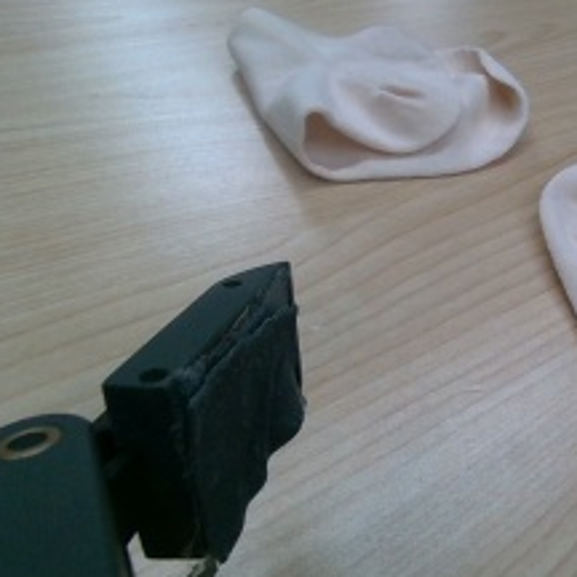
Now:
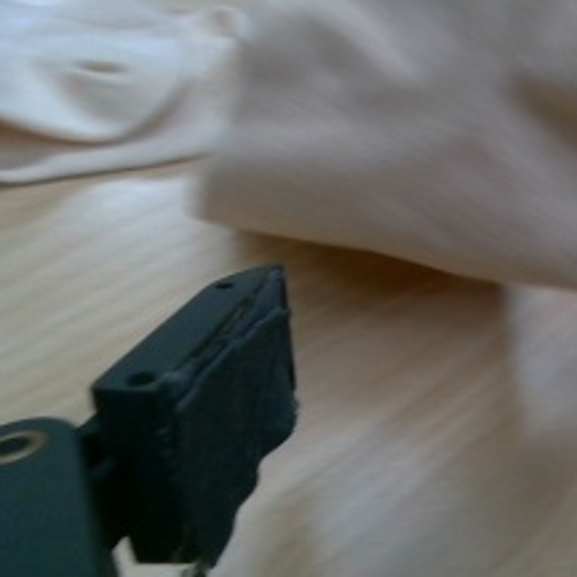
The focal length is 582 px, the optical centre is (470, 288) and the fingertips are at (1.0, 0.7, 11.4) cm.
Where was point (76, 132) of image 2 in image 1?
[383, 143]
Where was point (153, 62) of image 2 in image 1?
[439, 91]
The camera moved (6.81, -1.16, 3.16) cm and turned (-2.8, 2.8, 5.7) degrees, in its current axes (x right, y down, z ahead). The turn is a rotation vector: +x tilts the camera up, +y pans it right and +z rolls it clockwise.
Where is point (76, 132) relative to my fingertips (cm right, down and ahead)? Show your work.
Match in image 1: (383, 143)
Lens distortion: small
Corrected for the turn = (383, 143) rotated by (2.8, -2.8, -5.7) degrees = (337, 122)
Disparity in x = 337 - 76 = 261 px
Pixels from centre = 337 - 470 = -133 px
Depth = (focal length * move right - pixels from centre * move ahead) / disparity = (582 * 6.81 - (-133) * 3.16) / 261 = (3963.42 - (-420.28)) / 261 = 4383.7 / 261 = 16.8 cm
Right of the camera ≈ -11.5 cm
Down from the camera ≈ -4.6 cm
From the fingertips = (right, down, depth) - fingertips = (-11.5, -4.6, 16.8) - (1.0, 0.7, 11.4) = (-12.5, -5.3, 5.4) cm
Between the fingers? no
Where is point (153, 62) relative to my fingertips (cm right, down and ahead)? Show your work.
Match in image 1: (439, 91)
Lens distortion: small
Corrected for the turn = (439, 91) rotated by (2.8, -2.8, -5.7) degrees = (388, 63)
Disparity in x = 388 - 153 = 235 px
Pixels from centre = 388 - 470 = -82 px
Depth = (focal length * move right - pixels from centre * move ahead) / disparity = (582 * 6.81 - (-82) * 3.16) / 235 = (3963.42 - (-259.12)) / 235 = 4222.54 / 235 = 18.0 cm
Right of the camera = (x - centre x) * depth / focal length = (153 - 470) * 18.0 / 582 = -9.8 cm
Down from the camera = (y - centre y) * depth / focal length = (62 - 288) * 18.0 / 582 = -7.0 cm
From the fingertips = (right, down, depth) - fingertips = (-9.8, -7.0, 18.0) - (1.0, 0.7, 11.4) = (-10.8, -7.7, 6.6) cm
Between the fingers? no
